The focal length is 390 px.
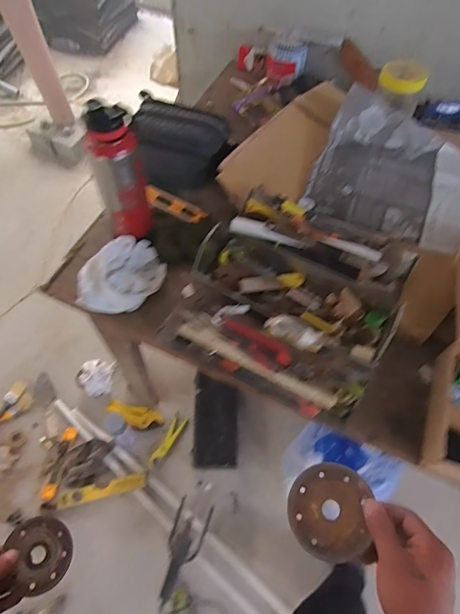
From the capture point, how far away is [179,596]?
49.04 inches

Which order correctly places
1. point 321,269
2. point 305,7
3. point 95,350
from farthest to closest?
point 95,350 → point 305,7 → point 321,269

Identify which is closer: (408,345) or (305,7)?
(408,345)

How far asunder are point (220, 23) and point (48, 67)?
3.856ft

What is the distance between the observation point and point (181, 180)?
36.04 inches

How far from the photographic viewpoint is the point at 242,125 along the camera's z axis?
1.054 meters

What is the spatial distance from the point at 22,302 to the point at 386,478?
1.705m

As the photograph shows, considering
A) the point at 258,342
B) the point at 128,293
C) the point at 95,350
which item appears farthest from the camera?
the point at 95,350

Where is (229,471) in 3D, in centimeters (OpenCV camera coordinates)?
(-0.1, 58.5, 137.6)

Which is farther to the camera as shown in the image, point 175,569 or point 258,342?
point 175,569

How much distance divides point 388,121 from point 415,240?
0.976ft

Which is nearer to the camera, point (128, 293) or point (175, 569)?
point (128, 293)

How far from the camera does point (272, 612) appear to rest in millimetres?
1215

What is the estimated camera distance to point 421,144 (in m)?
0.910

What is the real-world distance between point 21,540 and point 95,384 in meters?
0.940

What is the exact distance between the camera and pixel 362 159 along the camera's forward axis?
0.875 m

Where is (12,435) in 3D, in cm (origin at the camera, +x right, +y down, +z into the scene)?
(-84.8, 50.0, 150.9)

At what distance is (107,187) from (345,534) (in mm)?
652

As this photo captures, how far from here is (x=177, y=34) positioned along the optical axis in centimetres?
127.8

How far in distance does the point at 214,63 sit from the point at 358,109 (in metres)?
0.687

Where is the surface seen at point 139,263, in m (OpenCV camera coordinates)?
(-0.188, -0.090, 0.804)

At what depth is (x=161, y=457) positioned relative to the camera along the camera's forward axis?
1.421m

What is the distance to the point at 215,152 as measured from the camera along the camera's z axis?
2.992 ft
